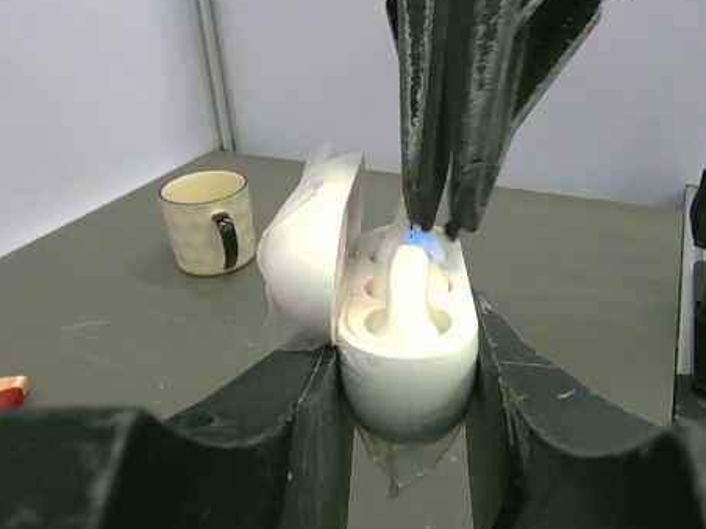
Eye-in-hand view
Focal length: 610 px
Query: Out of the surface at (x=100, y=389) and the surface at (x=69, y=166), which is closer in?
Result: the surface at (x=100, y=389)
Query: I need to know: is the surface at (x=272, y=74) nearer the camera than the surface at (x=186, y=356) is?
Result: no
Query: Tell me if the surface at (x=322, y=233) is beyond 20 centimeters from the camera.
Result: no
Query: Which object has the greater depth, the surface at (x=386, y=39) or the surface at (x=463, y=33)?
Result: the surface at (x=386, y=39)
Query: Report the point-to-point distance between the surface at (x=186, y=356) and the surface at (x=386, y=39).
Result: 53.4 centimeters
